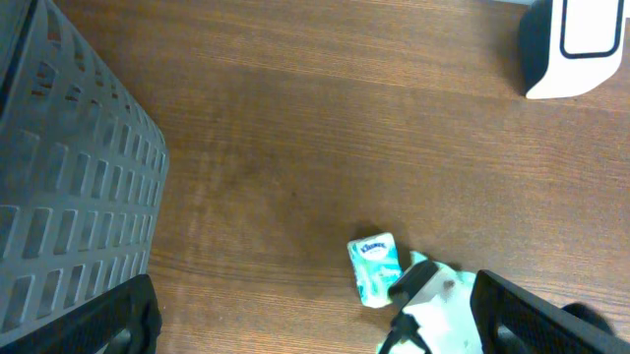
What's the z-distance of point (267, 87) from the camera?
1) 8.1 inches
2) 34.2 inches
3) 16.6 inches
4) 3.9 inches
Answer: 3
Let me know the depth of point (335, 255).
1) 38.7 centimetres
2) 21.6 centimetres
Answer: 1
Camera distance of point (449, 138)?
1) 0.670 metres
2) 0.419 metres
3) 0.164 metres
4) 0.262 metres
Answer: 2
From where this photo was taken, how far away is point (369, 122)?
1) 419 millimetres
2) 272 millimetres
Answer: 1
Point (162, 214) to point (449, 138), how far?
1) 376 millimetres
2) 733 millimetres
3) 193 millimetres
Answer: 1
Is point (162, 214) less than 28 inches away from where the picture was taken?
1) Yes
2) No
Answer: 1
